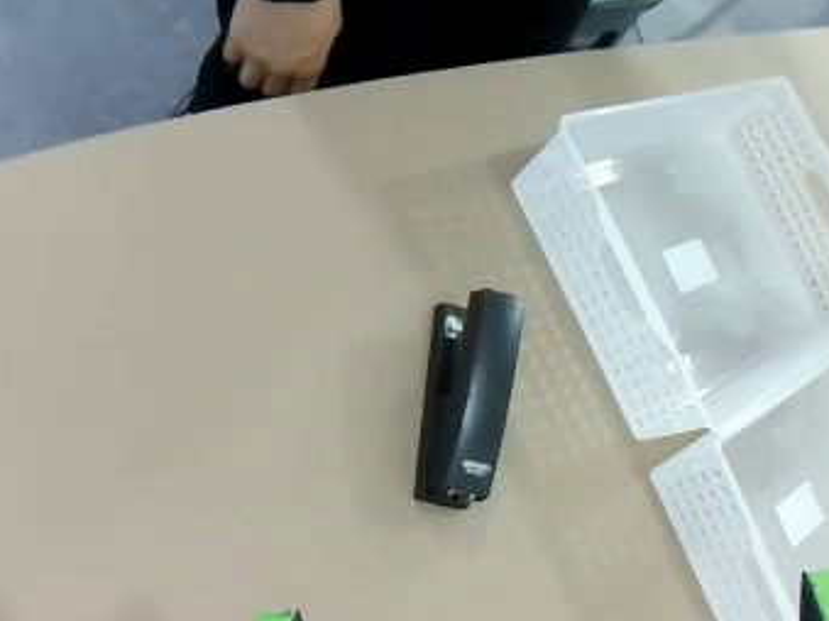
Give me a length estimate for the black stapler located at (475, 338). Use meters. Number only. 0.118
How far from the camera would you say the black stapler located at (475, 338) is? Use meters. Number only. 0.471
